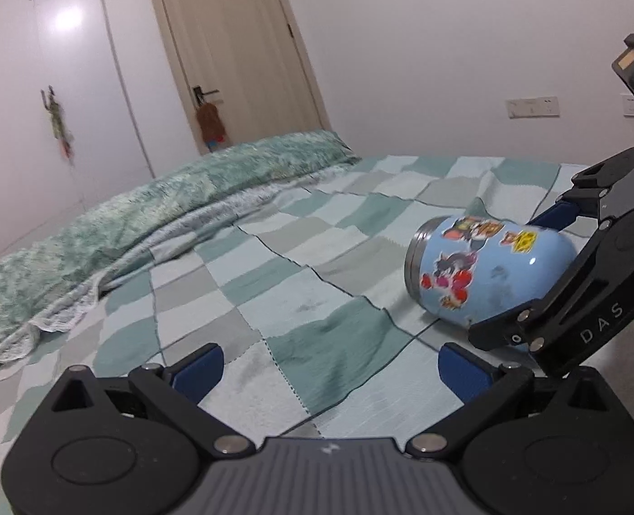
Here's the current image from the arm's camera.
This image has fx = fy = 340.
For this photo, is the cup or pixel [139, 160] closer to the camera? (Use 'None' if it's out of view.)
The cup

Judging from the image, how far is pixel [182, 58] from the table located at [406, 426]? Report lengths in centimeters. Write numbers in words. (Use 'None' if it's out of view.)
None

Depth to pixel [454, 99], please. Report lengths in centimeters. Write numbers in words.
One hundred forty-one centimetres

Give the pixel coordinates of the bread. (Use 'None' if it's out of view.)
None

